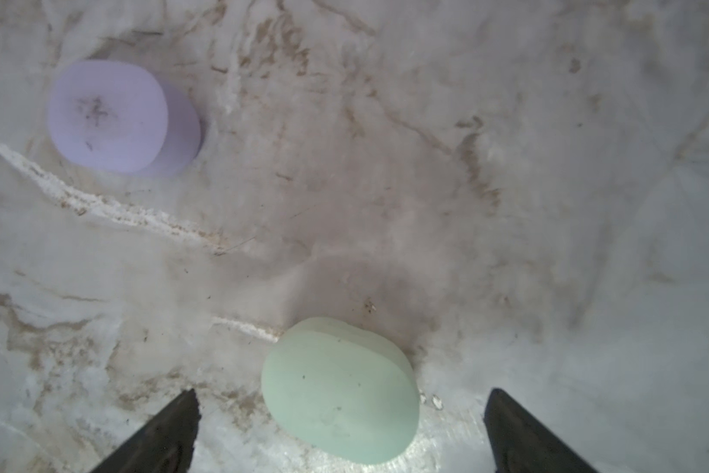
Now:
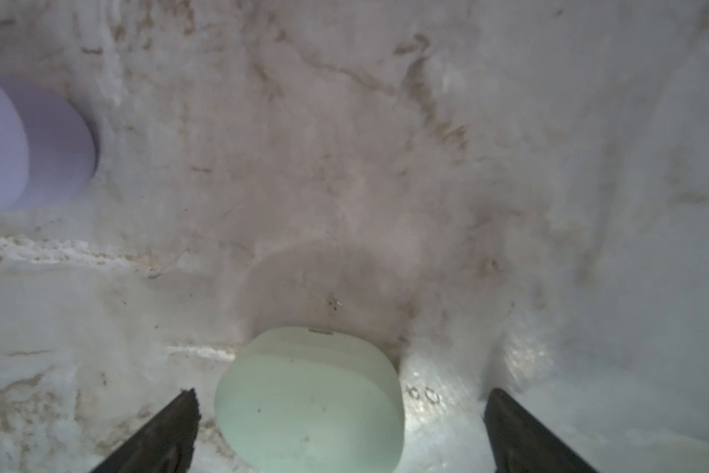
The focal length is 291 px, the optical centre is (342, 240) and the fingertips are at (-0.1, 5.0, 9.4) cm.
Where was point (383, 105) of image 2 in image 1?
[439, 160]
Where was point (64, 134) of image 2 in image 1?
[186, 127]
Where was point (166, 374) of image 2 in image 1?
[206, 341]
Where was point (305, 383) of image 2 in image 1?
[344, 361]
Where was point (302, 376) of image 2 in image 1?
[342, 355]
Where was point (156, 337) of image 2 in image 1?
[205, 306]
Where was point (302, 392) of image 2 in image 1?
[340, 368]
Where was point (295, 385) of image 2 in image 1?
[336, 362]
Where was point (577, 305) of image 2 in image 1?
[567, 345]
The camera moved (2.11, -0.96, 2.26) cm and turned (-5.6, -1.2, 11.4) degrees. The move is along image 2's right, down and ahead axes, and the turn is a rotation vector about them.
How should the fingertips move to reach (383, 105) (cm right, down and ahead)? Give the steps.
Same point in image 1: (439, 160)
Lens distortion: small
Without the rotation = (439, 160) rotated by (5.6, 1.2, -11.4) degrees = (428, 109)
Parallax in x = 428 - 383 = 45 px
Pixels from centre = 428 - 342 = 86 px
Depth = (focal length × move right - pixels from centre × move ahead) / parallax = (291 × 2.11 - 86 × 2.26) / 45 = (614.01 - 194.36) / 45 = 419.65 / 45 = 9.3 cm
Right of the camera ≈ 1.3 cm
Down from the camera ≈ -4.0 cm
Offset = (right, down, depth) - fingertips = (1.3, -4.0, 9.3) - (-0.1, 5.0, 9.4) = (1.4, -9.0, -0.1) cm
Would closing now pinch that exact spot? no
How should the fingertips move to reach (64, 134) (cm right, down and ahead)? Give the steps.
Same point in image 1: (186, 127)
Lens distortion: small
Without the rotation = (186, 127) rotated by (5.6, 1.2, -11.4) degrees = (165, 129)
Parallax in x = 165 - 64 = 101 px
Pixels from centre = 165 - 342 = -177 px
Depth = (focal length × move right - pixels from centre × move ahead) / parallax = (291 × 2.11 - (-177) × 2.26) / 101 = (614.01 - (-400.02)) / 101 = 1014.03 / 101 = 10.0 cm
Right of the camera ≈ -9.6 cm
Down from the camera ≈ -3.4 cm
Offset = (right, down, depth) - fingertips = (-9.6, -3.4, 10.0) - (-0.1, 5.0, 9.4) = (-9.5, -8.4, 0.6) cm
Would closing now pinch that exact spot? no
